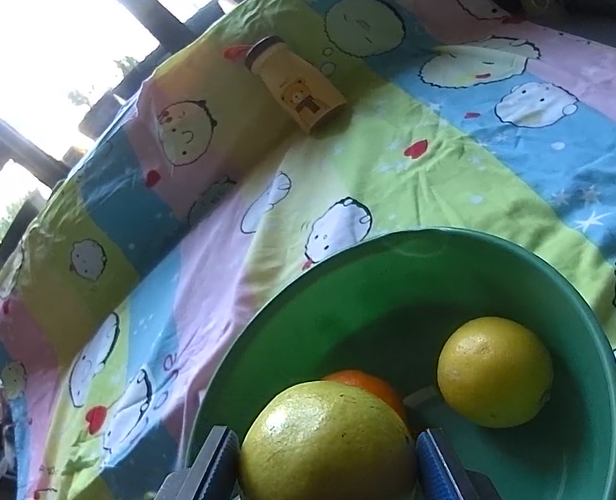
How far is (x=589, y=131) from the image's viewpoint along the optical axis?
10.35 inches

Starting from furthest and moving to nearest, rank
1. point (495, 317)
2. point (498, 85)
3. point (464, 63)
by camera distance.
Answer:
1. point (464, 63)
2. point (498, 85)
3. point (495, 317)

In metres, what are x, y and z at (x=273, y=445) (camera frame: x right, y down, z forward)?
(-0.010, 0.052, 0.097)

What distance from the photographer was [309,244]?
0.364m

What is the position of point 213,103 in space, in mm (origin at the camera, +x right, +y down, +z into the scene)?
(-134, -216, 543)

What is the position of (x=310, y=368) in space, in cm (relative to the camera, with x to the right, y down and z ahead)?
(0.1, 7.4, 24.4)

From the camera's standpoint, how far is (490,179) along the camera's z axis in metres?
0.288

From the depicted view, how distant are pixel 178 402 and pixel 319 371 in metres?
0.138

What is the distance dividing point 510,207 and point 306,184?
0.228 meters

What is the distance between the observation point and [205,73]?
53.4 centimetres

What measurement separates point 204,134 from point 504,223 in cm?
43.7

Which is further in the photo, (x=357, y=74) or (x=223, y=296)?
(x=357, y=74)

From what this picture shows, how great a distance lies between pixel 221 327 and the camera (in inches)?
13.90

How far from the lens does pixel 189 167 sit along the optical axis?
1.839 feet

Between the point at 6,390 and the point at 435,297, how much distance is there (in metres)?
0.853

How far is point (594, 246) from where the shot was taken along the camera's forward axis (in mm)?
199

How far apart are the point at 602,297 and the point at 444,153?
0.642ft

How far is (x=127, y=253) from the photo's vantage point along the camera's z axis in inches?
24.35

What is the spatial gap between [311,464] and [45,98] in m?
1.472

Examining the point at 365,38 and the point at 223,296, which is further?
the point at 365,38

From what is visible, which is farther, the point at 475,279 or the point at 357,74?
the point at 357,74

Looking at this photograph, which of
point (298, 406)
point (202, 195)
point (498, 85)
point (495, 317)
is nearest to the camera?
point (298, 406)

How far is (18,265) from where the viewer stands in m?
0.639
